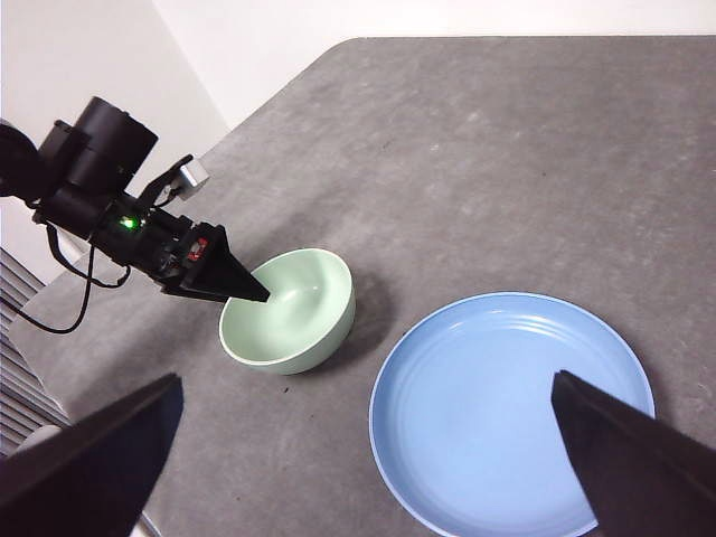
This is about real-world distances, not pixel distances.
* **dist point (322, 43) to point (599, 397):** 105 centimetres
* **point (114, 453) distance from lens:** 9 centimetres
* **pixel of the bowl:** (297, 308)
